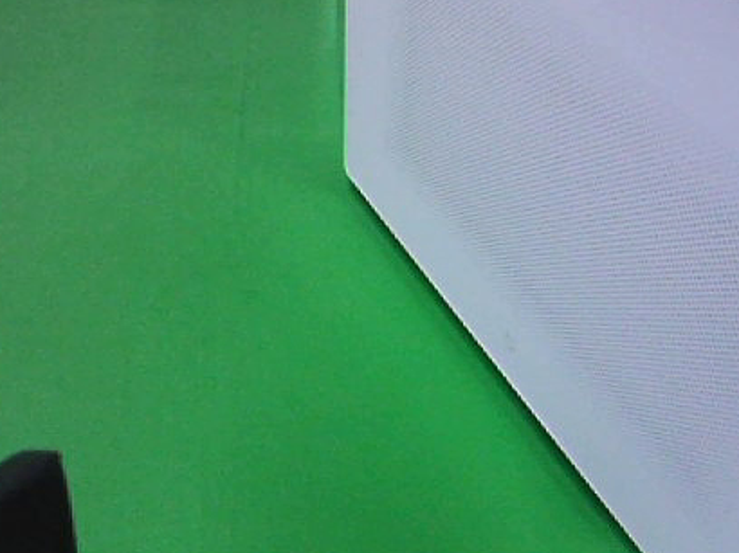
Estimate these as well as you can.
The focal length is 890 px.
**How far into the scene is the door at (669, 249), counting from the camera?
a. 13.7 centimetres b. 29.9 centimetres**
b.

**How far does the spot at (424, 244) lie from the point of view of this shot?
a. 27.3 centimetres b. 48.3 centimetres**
b.

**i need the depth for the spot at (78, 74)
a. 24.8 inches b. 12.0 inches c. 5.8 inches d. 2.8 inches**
a.

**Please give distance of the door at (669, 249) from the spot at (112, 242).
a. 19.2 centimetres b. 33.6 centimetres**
b.

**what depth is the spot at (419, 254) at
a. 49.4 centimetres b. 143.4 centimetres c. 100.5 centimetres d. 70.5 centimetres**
a.

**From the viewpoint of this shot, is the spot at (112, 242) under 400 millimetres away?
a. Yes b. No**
b.

